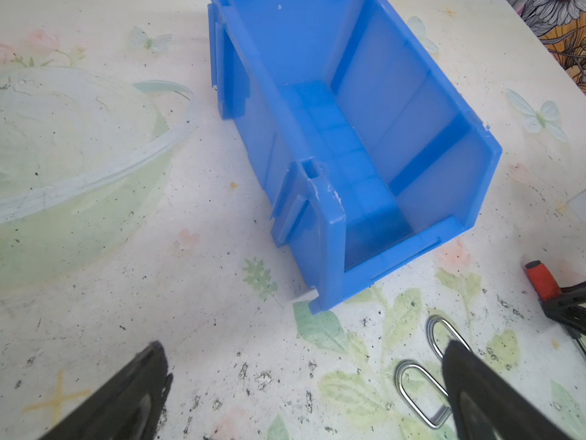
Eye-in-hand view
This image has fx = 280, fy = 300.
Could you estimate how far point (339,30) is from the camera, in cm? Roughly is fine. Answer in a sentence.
The estimated depth of point (339,30) from the camera is 29cm.
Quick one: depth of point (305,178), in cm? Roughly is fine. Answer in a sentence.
Relative to the camera, point (305,178) sits at a depth of 15cm.
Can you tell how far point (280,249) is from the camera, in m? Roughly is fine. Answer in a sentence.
The estimated depth of point (280,249) from the camera is 0.25m.
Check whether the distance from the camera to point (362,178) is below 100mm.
No
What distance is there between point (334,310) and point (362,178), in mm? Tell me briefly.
Straight-line distance, point (334,310) to point (362,178): 132mm.
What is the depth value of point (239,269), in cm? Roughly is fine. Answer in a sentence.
Seen from the camera, point (239,269) lies at a depth of 24cm.
